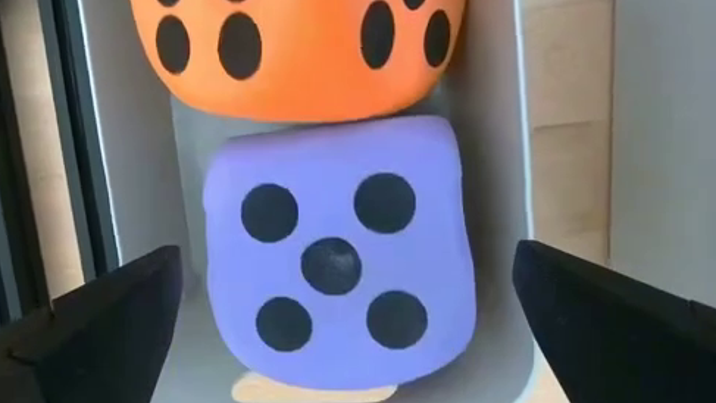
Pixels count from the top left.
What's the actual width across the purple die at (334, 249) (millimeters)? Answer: 71
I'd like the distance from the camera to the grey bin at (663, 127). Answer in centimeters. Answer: 15.2
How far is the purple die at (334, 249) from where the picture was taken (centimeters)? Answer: 12.8
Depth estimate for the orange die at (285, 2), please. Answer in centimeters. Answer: 10.9
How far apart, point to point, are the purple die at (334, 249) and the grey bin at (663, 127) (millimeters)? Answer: 116
